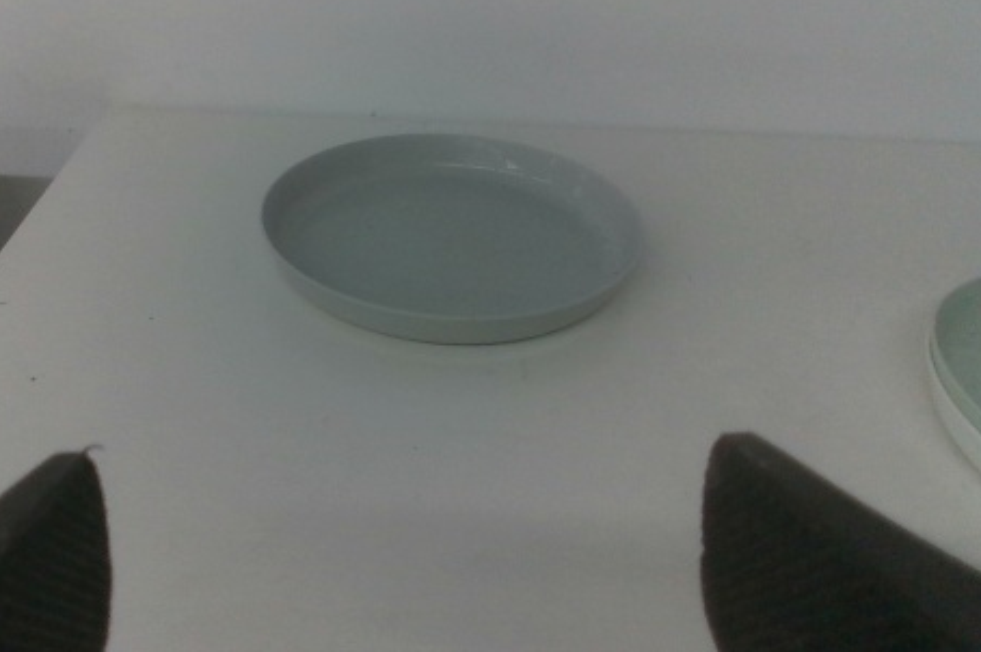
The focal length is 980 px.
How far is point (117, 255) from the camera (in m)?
0.465
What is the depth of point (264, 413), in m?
0.370
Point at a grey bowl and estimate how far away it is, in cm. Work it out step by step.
Position in the image: (452, 238)
Edge pixels: (269, 238), (640, 238)
Apparent span = 640 − 269 = 371 px
True span ≈ 17.7 cm
Depth = focal length × true span / apparent span = 980 × 17.7 / 371 = 46.8 cm
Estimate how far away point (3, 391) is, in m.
0.376
